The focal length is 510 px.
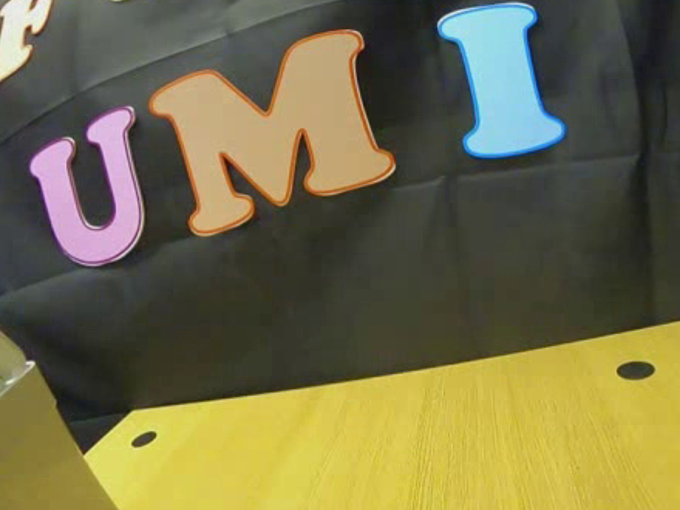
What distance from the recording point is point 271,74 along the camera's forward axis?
2.588ft

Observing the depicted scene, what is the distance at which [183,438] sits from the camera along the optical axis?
0.769m

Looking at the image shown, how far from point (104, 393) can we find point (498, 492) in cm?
85.2

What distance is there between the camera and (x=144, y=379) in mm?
935

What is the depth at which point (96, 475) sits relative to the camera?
707 millimetres

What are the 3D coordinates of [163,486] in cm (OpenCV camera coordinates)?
(-27.2, 34.0, 62.0)

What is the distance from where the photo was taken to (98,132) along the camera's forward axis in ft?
2.816

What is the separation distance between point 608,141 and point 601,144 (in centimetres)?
1.2

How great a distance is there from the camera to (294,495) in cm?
52.2

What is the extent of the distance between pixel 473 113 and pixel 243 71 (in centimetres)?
38.3

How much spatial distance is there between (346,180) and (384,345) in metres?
0.307

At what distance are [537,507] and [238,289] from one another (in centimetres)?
62.0

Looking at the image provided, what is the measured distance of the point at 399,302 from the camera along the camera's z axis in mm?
801

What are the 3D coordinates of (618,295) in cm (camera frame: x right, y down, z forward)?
(43.4, 5.9, 71.1)

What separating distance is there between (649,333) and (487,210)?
34.4 cm

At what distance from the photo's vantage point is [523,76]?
2.304 ft

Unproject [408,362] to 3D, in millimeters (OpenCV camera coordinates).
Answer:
(112, 198, 814)

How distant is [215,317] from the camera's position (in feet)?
2.879
